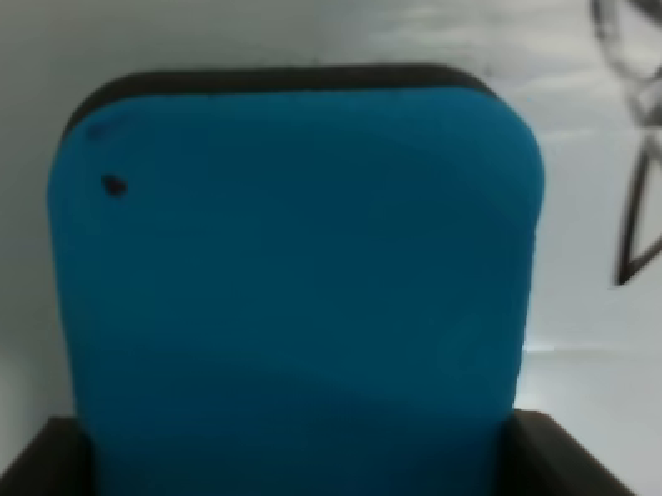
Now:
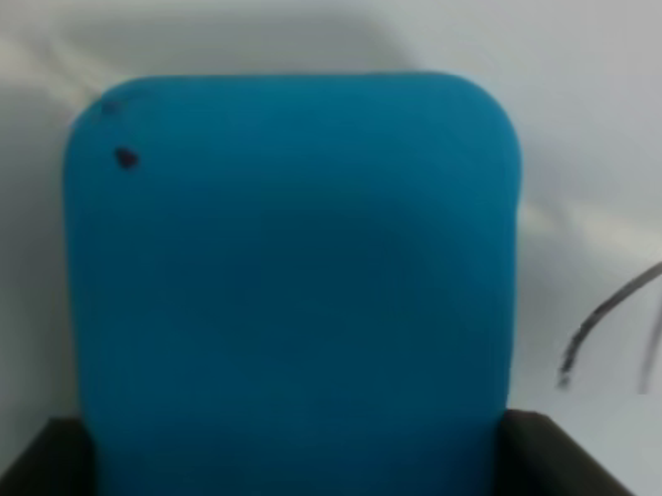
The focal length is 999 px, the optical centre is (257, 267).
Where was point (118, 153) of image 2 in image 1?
moved
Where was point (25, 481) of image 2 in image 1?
on the gripper
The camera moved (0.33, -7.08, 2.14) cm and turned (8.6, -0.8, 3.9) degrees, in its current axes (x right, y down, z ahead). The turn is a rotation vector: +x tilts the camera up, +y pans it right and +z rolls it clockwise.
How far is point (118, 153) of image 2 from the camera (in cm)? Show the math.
Match in image 1: it moved, so can't triangulate
Estimated depth ≈ 10.5 cm
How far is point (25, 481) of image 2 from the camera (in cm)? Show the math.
Match in image 1: it moves with the camera, so can't triangulate
Estimated depth ≈ 9.9 cm
